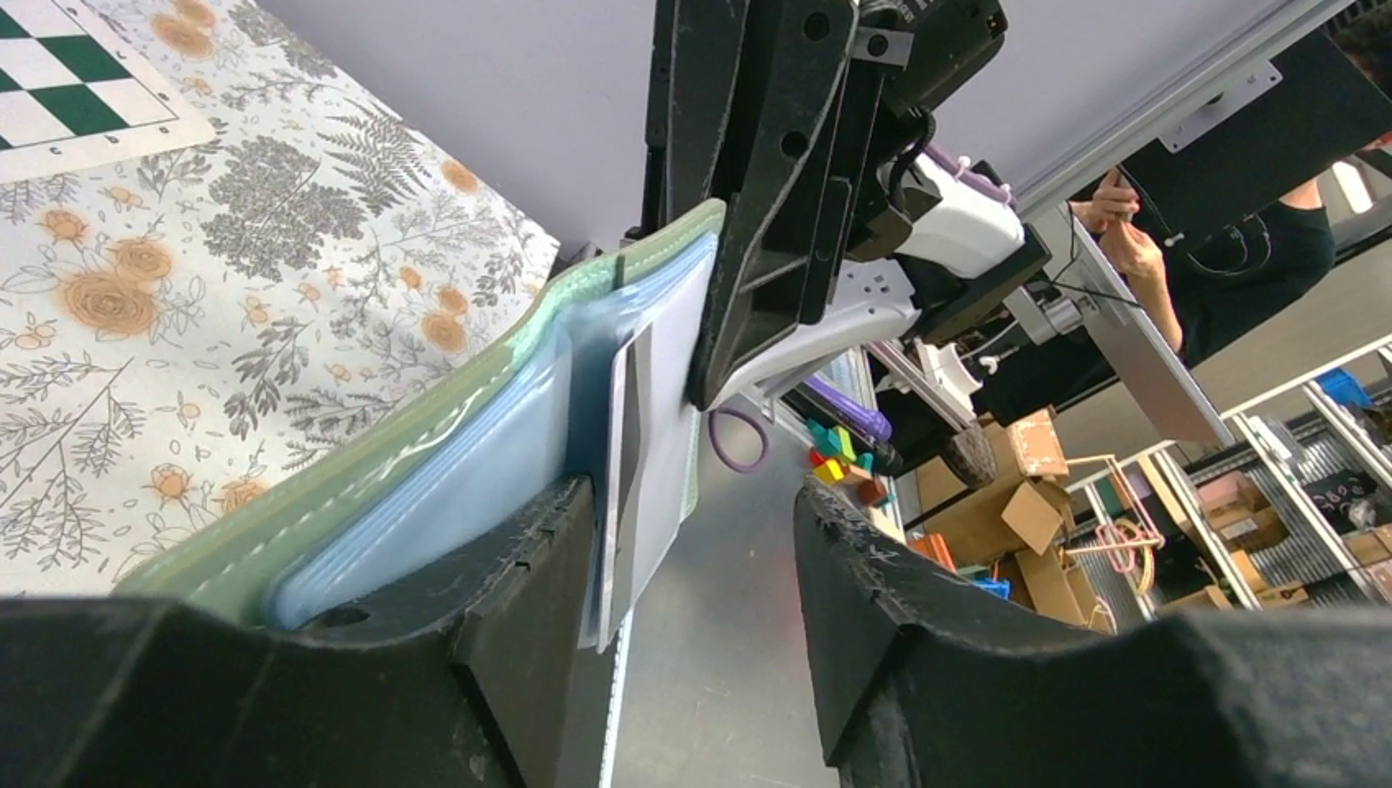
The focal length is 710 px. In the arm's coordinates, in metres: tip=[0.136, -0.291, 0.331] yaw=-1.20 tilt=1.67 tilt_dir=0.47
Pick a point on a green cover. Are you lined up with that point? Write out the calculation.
Green cover: pixel (219, 570)
Spot straight below the gripper: (632, 531)
Gap right in the picture ≈ -0.070 m
Gap up in the picture ≈ -0.054 m
Picture right, in the arm's axes = (cos(yaw), sin(yaw)) = (cos(-1.20), sin(-1.20)) = (0.362, -0.932)
Picture up, in the arm's axes = (-sin(yaw), cos(yaw)) = (0.932, 0.362)
Move = gap right * picture right + gap up * picture up = -0.070 * (0.362, -0.932) + (-0.054) * (0.932, 0.362) = (-0.076, 0.046) m
Target = tip + move = (0.136, -0.291) + (-0.076, 0.046) = (0.060, -0.245) m
Length of the move = sqrt((-0.076)^2 + 0.046^2) = 0.089 m
Lined up (within 0.02 m)? 0.089 >= 0.02, so no
